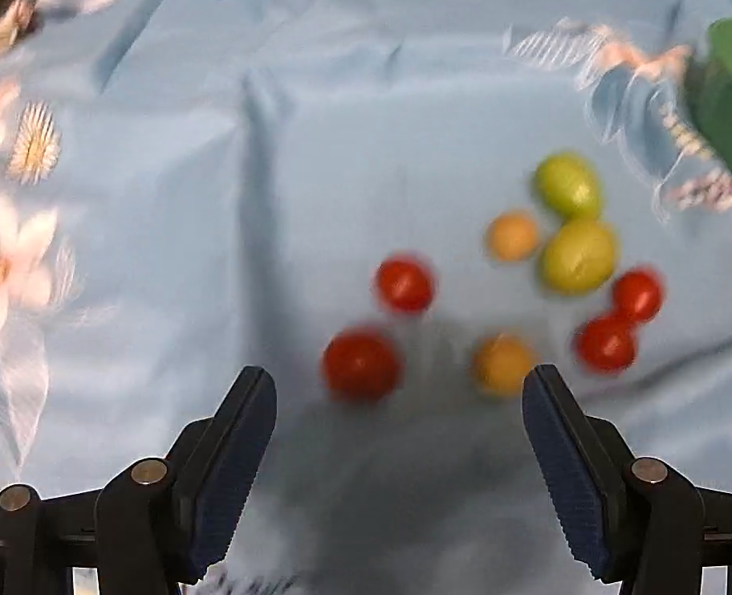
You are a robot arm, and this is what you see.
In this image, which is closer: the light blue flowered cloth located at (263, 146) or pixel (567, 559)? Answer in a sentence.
Comparing how far the light blue flowered cloth located at (263, 146) and pixel (567, 559) are from the camera, the nearer is pixel (567, 559).
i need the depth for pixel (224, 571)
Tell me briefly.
Pixel (224, 571) sits 161 millimeters from the camera.
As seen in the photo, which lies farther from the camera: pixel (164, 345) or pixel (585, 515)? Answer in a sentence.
Between pixel (164, 345) and pixel (585, 515), the greater distance from the camera belongs to pixel (164, 345).
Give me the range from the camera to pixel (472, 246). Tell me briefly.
Pixel (472, 246) lies at roughly 252 millimeters from the camera.
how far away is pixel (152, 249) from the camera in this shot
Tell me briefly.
Along the camera's viewing axis, pixel (152, 249) is 251 millimeters out.
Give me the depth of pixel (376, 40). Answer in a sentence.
Seen from the camera, pixel (376, 40) lies at a depth of 313 millimeters.
